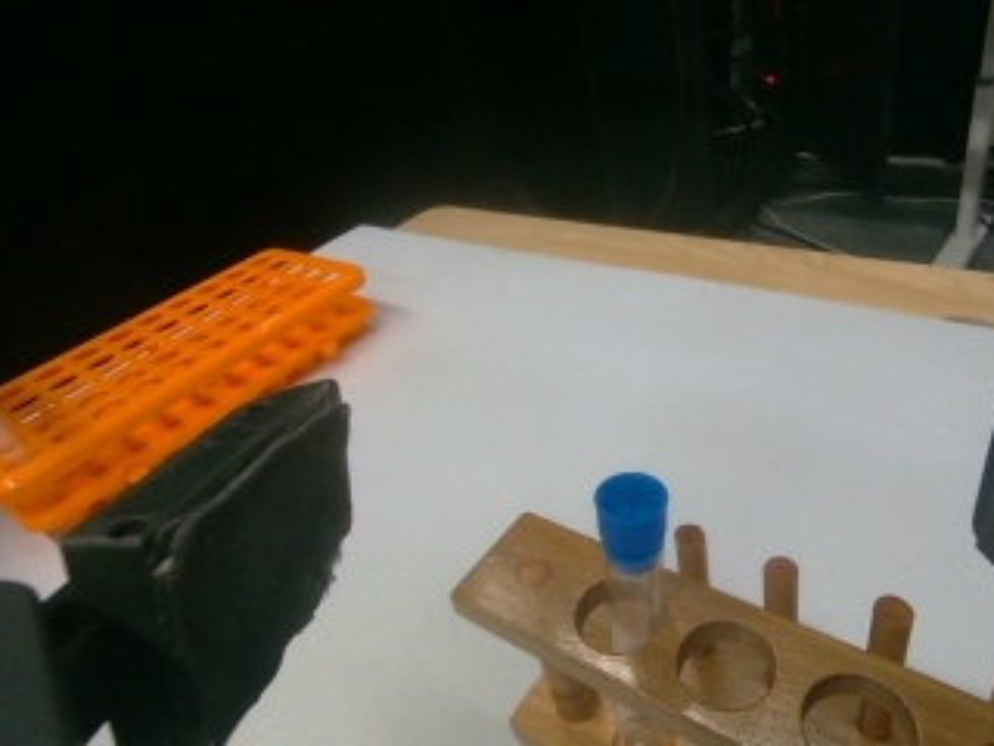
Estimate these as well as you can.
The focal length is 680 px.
Operator: How long is the blue cap at <632, 492> in reality?
Robot: approx. 0.8 inches
Operator: What's the blue cap at <632, 492>'s width?
Robot: approx. 0.5 inches
Operator: Estimate depth: the orange plastic rack at <119, 402>.
Robot: approx. 15.0 inches
